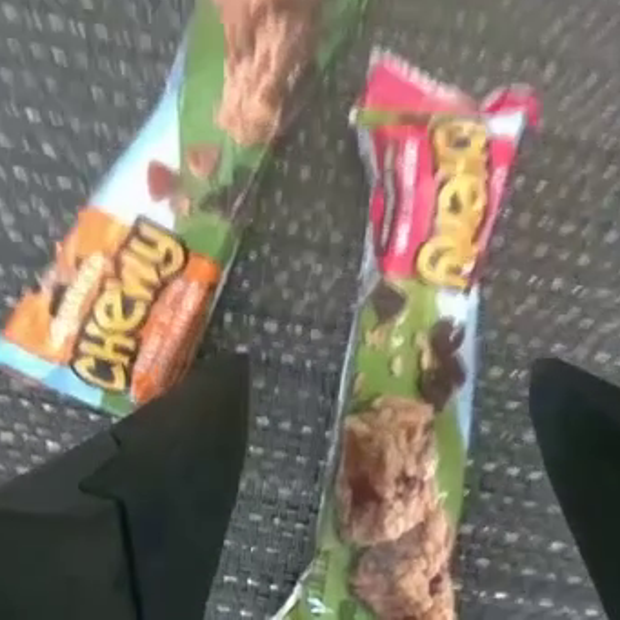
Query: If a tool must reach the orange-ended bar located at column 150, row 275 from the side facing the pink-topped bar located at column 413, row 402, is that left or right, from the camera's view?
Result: right
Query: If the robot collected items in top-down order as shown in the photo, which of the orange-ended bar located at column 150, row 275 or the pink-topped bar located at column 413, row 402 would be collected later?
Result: the pink-topped bar
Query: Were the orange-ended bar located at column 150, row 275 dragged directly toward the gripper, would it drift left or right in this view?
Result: right
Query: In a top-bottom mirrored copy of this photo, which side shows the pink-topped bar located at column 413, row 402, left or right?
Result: right
